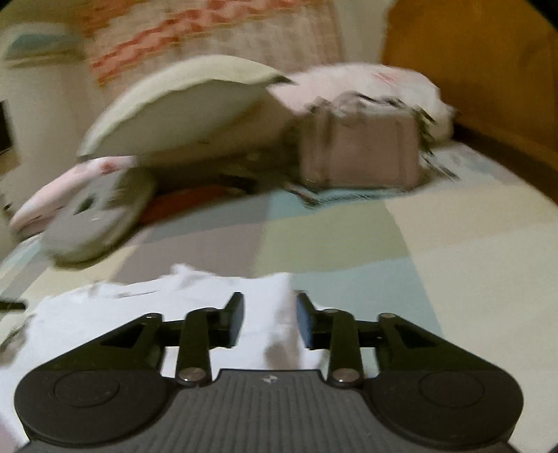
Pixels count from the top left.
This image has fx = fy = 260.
Compared with the surface at (345, 101), the surface at (96, 180) is farther from the lens by 8.8 inches.
Of the surface at (131, 273) and the surface at (281, 155), the camera is closer to the surface at (131, 273).
The direct distance between the surface at (96, 180) and the surface at (224, 75) works out to 18.9 inches.
